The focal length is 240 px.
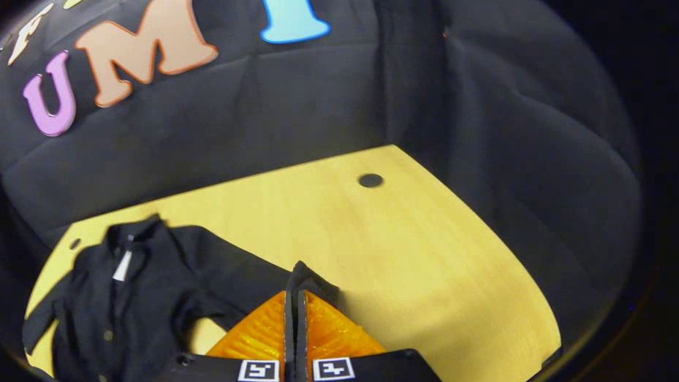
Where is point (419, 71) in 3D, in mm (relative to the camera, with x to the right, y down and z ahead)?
(202, -312, 478)

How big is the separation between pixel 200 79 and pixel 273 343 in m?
0.491

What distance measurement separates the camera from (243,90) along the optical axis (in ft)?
1.337

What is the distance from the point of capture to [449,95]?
529 millimetres

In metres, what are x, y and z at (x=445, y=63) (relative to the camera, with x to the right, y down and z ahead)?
(0.279, -0.354, 0.474)

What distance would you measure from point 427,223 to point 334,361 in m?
0.388

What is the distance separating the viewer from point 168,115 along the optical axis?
0.379 meters

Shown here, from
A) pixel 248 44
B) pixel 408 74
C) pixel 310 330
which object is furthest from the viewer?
pixel 408 74

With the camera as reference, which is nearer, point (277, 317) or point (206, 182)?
point (277, 317)

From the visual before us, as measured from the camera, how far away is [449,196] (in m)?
0.472

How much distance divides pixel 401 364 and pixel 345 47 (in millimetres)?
522

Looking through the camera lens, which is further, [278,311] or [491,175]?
[491,175]

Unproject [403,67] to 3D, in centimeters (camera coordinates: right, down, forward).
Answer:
(15.7, -30.7, 45.8)

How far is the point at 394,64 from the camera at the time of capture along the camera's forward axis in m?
0.450

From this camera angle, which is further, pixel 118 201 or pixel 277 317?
pixel 118 201

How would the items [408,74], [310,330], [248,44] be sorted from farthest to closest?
[408,74] > [248,44] > [310,330]

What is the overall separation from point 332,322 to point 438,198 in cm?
42.8

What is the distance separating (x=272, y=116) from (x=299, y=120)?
0.184 ft

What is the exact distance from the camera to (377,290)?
310 mm

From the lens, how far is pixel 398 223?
1.359ft

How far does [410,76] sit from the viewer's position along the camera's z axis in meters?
0.478

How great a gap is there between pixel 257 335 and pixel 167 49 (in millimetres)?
532

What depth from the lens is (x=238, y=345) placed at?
67 millimetres
